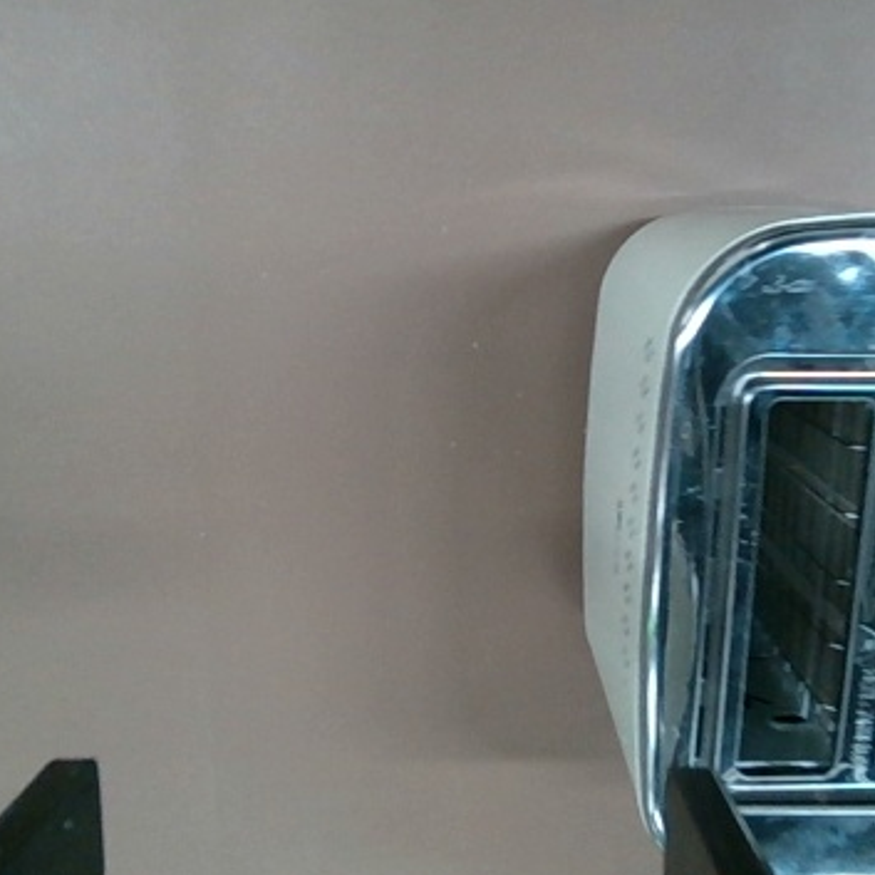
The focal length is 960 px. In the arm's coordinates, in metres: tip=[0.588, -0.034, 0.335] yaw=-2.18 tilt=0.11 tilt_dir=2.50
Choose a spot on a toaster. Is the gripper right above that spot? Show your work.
Toaster: at (853, 410)
Going straight down, the gripper lands at: (429, 408)
Gap right in the image ≈ 0.148 m
Gap up in the image ≈ 0.030 m
Image right, in the arm's axes = (cos(yaw), sin(yaw)) = (cos(-2.18), sin(-2.18)) = (-0.572, -0.820)
Image up, in the arm's axes = (-sin(yaw), cos(yaw)) = (0.820, -0.572)
Move = gap right * image right + gap up * image up = 0.148 * (-0.572, -0.820) + 0.030 * (0.820, -0.572) = (-0.060, -0.139) m
New position = tip + move = (0.588, -0.034) + (-0.060, -0.139) = (0.528, -0.173) m
Length of the move = sqrt((-0.060)^2 + (-0.139)^2) = 0.151 m
Lined up (within 0.02 m)? 0.151 >= 0.02, so no
